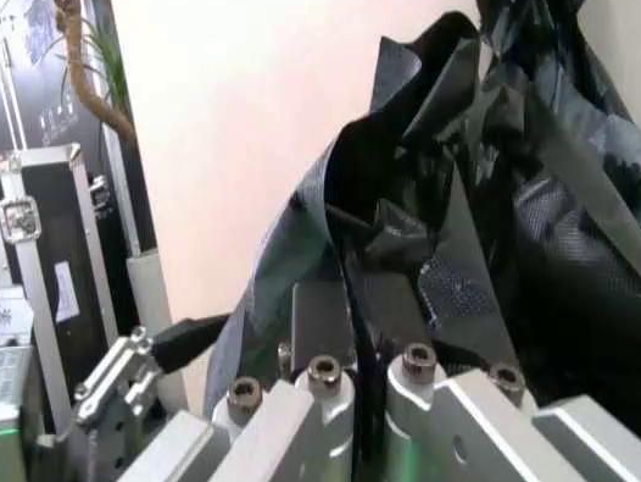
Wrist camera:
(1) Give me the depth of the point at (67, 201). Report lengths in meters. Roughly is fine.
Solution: 1.04 meters
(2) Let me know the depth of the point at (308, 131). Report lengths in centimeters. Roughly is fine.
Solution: 48 centimeters
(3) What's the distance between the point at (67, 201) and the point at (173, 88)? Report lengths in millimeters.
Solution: 630 millimeters
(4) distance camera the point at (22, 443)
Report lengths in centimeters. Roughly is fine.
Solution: 18 centimeters
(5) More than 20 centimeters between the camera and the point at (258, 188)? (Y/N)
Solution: Y
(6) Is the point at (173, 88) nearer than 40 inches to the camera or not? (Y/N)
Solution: Y
